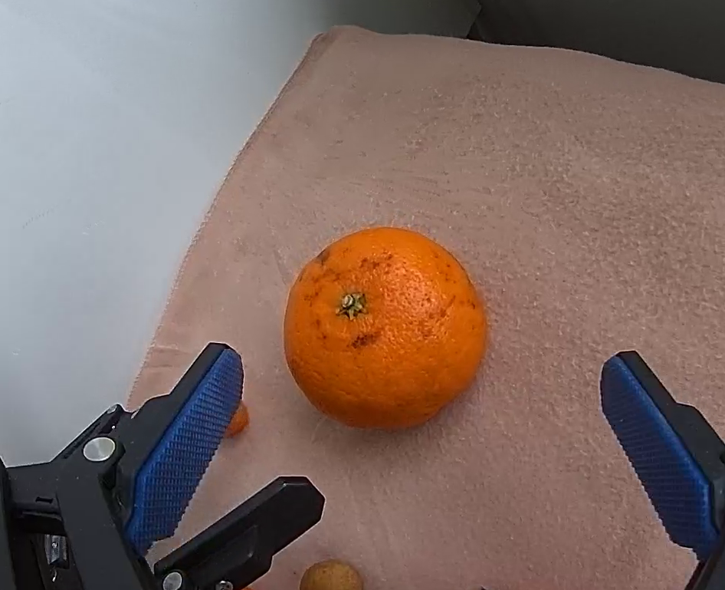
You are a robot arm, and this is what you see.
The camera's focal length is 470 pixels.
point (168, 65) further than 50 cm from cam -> nope
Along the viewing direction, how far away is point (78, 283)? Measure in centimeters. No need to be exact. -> 25
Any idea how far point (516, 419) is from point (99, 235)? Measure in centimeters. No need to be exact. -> 24
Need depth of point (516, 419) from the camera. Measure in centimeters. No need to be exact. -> 16
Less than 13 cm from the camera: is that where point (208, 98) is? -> nope
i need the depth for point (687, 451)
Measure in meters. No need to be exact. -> 0.06
